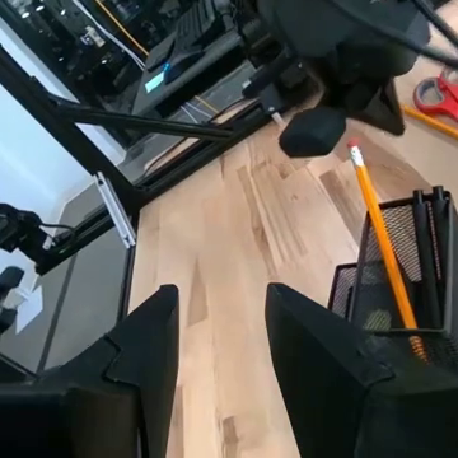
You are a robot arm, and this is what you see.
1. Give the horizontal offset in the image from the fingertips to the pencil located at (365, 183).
right by 114 millimetres
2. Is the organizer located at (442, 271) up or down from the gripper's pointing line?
down
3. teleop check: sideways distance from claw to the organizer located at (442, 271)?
right by 143 millimetres
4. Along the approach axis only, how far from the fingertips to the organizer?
129 millimetres
